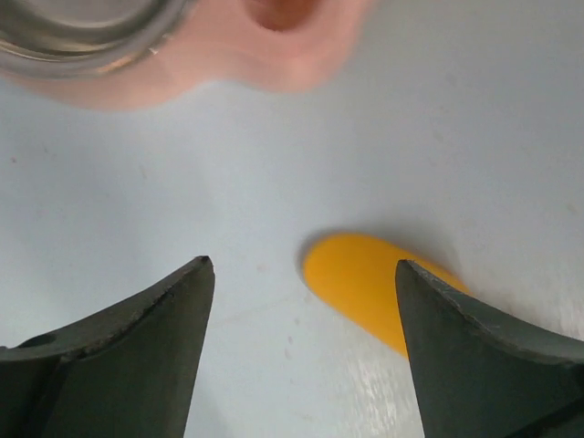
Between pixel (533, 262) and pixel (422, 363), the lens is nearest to pixel (422, 363).
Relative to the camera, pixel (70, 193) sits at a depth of 22.6 centimeters.
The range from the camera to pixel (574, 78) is 21.3 centimeters.
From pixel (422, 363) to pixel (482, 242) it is 15.9 centimeters.
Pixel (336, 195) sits 23.2 centimeters from the camera.
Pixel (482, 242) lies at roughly 24.6 centimeters from the camera.
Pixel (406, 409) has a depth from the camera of 29.3 centimeters.
